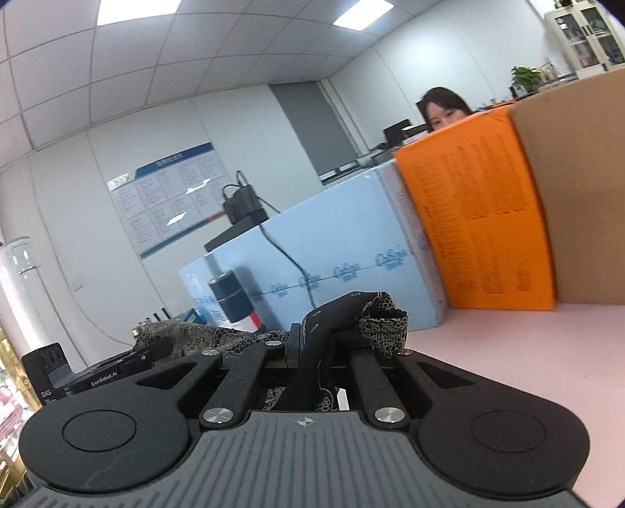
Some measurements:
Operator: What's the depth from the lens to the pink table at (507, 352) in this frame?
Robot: 30.4 centimeters
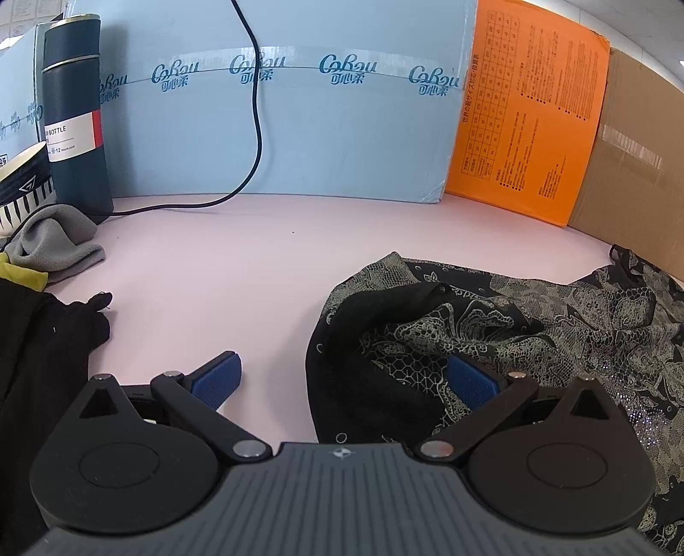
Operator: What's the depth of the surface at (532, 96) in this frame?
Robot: 21.7 centimeters
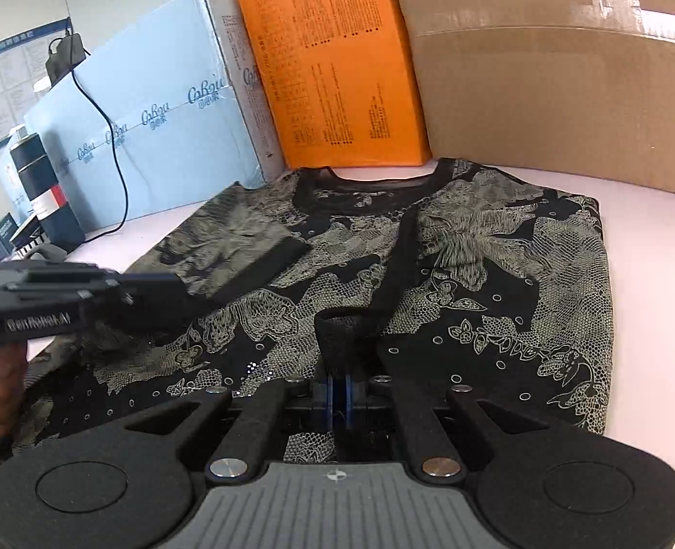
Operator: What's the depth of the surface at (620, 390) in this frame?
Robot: 12.6 centimeters
